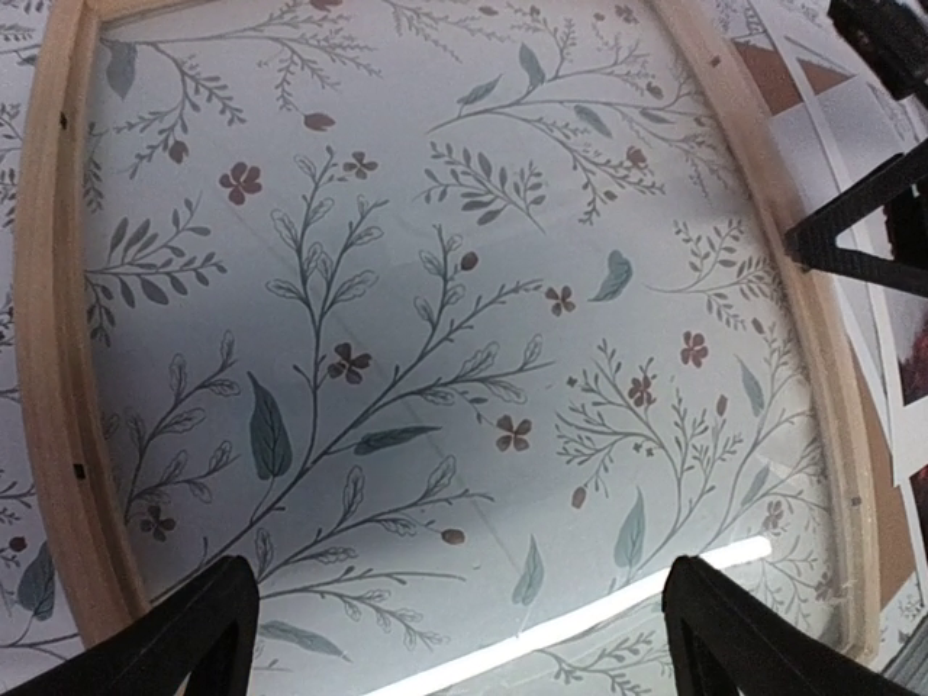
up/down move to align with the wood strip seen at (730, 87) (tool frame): 11.8 cm up.
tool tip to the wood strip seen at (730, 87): 26.5 cm.
